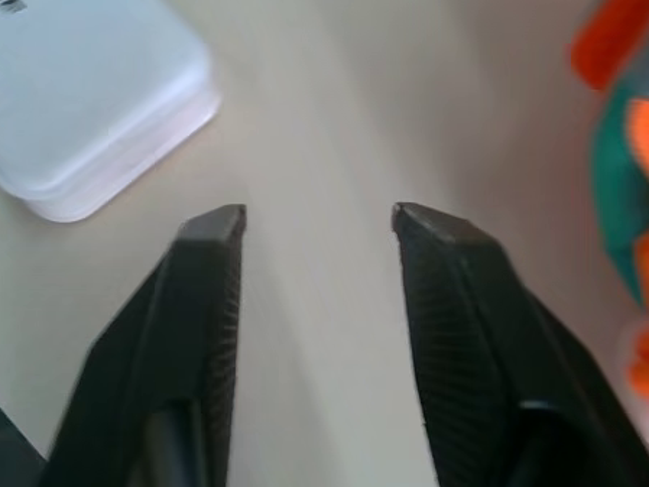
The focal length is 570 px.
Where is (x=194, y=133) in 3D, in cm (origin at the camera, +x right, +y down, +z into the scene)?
(-3.9, -3.3, 16.6)

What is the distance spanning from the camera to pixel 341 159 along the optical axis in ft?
0.566

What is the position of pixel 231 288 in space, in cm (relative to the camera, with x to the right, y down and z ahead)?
(-1.3, 0.6, 7.8)

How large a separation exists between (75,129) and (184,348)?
0.094m

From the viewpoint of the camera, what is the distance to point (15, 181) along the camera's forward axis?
130 millimetres

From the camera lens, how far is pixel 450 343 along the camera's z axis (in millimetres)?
73

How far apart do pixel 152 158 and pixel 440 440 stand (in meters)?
0.110

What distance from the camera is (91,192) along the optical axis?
144 millimetres

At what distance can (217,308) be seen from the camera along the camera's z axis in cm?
6.7

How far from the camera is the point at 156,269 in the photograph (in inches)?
2.90

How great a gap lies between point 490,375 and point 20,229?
0.138m

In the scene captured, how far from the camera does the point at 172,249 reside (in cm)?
7.6

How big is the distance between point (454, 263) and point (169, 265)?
0.118ft

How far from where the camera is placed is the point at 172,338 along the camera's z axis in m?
0.062

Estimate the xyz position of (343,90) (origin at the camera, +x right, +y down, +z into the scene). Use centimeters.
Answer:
(0.6, -5.0, 18.3)

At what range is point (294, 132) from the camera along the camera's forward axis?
0.572ft

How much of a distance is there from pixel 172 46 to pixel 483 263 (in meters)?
0.106
